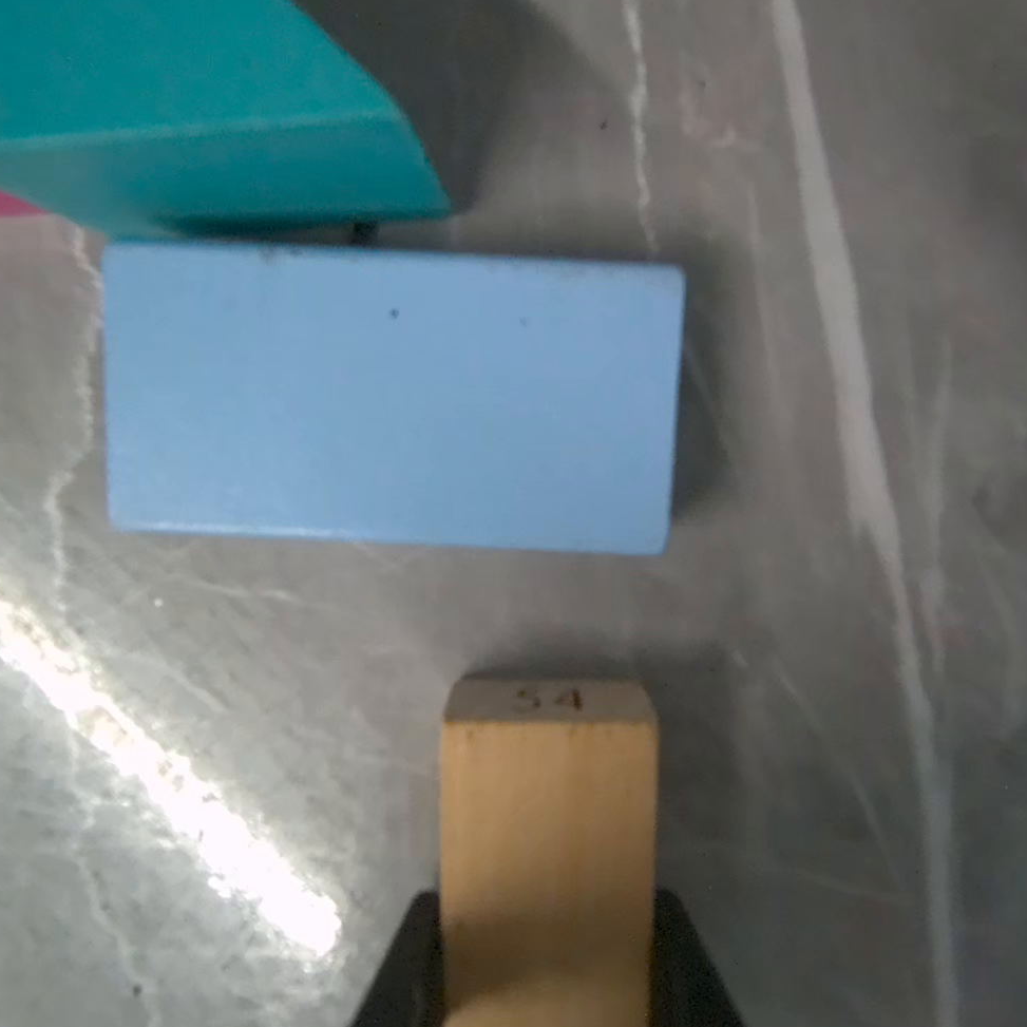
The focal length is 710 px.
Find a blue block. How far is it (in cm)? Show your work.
Position in the image: (335, 393)
Edges: (106, 382), (676, 410)
Span in pixels = √((676 − 106)² + (410 − 382)²) = 571 px
Real span ≈ 6.0 cm
Depth = focal length × real span ÷ span in pixels = 710 × 6.0 ÷ 571 = 7.5 cm
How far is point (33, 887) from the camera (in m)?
0.096
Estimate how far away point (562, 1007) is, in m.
0.078
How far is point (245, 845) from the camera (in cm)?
9.6
